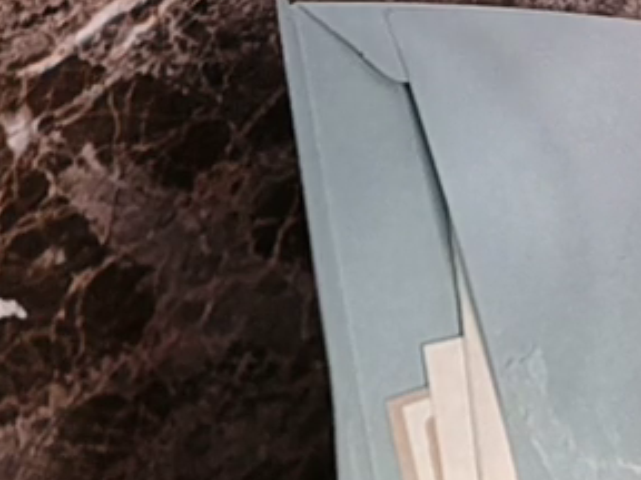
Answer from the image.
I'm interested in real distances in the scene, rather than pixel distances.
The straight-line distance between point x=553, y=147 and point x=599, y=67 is 25 mm.
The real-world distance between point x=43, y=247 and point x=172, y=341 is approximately 23 mm.
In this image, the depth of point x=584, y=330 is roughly 135 mm.
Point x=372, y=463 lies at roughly 115 mm from the camera.
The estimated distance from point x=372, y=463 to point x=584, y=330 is 49 mm.
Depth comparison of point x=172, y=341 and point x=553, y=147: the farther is point x=553, y=147.
